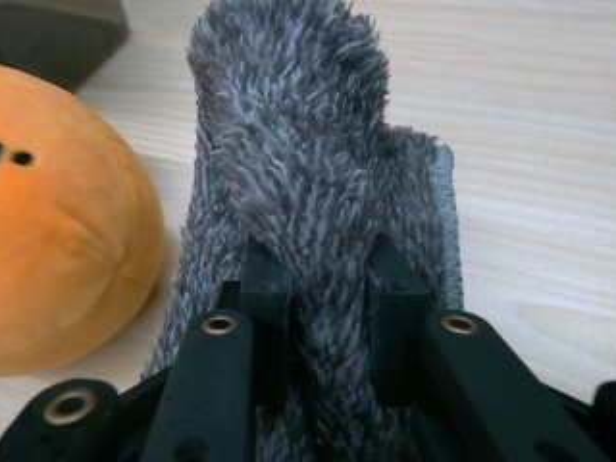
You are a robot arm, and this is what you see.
From where the camera sits, does the spot at (x=126, y=333) lie nearer than the spot at (x=129, y=187)? (yes/no) Answer: No.
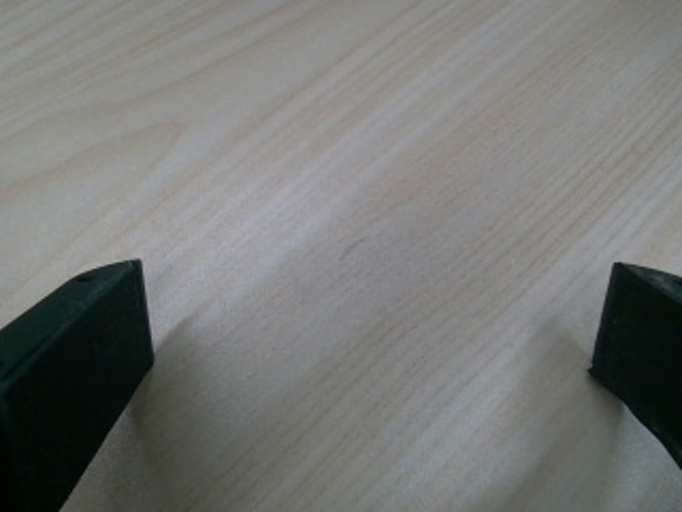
From where the camera sits, does the spot at (x=114, y=62) lie nearer than the spot at (x=71, y=248)? (yes/no) Answer: No.
